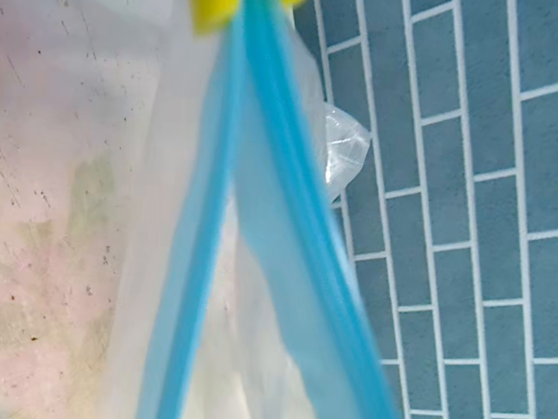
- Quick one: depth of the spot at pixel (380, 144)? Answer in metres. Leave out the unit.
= 0.657
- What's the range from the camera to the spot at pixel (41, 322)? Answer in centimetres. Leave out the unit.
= 20.0
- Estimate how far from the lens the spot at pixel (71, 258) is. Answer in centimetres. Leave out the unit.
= 22.4
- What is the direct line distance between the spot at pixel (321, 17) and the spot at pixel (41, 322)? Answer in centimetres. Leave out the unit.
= 53.0
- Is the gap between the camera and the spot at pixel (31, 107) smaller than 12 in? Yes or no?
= yes
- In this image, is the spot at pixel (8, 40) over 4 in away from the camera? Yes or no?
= yes
